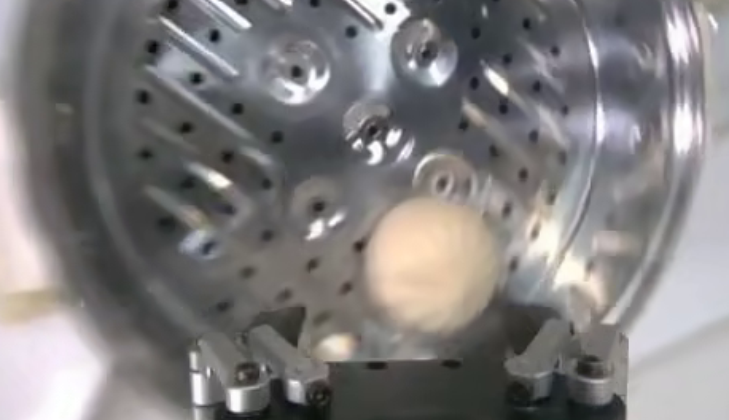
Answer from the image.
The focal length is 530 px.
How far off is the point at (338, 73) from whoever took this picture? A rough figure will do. 28 centimeters or so.
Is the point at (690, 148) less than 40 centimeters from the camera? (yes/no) yes
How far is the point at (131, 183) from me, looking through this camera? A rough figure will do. I'd estimate 26 centimeters.
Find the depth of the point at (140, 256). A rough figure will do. I'd say 26 centimeters.
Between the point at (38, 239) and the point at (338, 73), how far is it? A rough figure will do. It comes to 16 centimeters.
